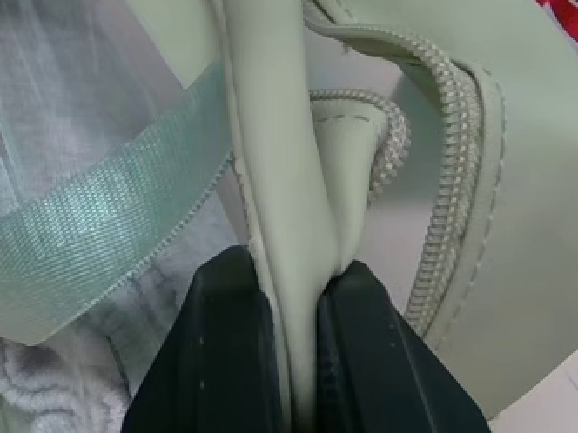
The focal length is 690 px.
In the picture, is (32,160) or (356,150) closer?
(356,150)

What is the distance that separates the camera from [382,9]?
114 millimetres

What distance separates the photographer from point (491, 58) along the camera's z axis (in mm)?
106

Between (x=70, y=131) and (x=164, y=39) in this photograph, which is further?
(x=70, y=131)

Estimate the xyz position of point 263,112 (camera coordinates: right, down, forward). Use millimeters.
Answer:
(-3, -13, 87)

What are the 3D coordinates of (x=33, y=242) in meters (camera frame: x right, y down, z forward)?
(-0.044, 0.005, 0.115)

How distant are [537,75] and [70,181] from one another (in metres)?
0.075

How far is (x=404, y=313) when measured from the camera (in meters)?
0.098

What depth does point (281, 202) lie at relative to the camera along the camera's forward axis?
8.2 cm

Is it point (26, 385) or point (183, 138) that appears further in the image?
point (26, 385)

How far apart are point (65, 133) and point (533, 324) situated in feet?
0.404

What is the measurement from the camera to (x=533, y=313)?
0.106 metres

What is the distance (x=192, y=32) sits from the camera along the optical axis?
10.6cm

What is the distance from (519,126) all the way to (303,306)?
0.042 m

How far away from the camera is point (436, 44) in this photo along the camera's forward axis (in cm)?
10.9

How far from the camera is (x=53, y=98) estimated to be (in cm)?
17.9

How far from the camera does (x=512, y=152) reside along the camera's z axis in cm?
9.6

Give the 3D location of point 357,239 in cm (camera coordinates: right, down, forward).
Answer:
(0.9, 0.3, 8.9)

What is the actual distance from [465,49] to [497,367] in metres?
0.049
